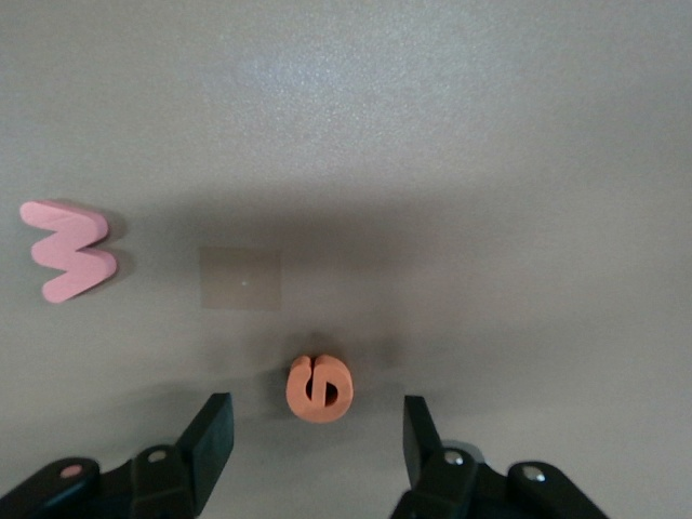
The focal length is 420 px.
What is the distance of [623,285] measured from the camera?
16.1 centimetres

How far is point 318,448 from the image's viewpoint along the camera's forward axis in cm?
17.3

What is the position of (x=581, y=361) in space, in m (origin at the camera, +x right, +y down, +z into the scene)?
(0.094, 0.040, 0.167)

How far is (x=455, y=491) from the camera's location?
9.8 cm

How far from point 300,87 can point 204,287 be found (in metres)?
0.08

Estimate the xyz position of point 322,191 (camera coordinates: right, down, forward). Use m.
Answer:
(-0.009, -0.025, 0.150)

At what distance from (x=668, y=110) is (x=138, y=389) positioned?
0.732 feet

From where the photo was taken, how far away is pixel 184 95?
5.55 inches

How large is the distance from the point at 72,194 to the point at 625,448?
24.1 cm

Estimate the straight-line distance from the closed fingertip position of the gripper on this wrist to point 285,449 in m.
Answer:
0.03

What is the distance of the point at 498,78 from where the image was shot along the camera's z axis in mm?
143

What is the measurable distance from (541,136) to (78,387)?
0.654ft

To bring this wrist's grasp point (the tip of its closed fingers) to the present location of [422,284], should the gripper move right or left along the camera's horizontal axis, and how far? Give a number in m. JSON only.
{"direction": "right", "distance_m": 0.039}

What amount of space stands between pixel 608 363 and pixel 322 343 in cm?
11.6

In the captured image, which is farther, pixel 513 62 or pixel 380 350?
pixel 380 350

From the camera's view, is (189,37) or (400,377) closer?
(189,37)

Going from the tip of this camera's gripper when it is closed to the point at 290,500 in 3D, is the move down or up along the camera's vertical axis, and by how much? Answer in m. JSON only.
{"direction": "down", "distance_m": 0.043}

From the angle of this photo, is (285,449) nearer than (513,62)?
No

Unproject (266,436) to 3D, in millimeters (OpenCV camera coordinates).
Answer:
(-34, 72, 171)

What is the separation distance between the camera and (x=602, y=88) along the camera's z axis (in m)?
0.14

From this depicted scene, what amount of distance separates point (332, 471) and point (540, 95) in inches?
6.56

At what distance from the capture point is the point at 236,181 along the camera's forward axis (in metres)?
0.15

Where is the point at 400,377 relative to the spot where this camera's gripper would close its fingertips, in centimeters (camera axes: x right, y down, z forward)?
(3.1, -1.3, 0.3)

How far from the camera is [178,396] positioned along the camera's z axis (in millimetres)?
166

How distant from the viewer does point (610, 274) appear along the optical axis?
159 mm
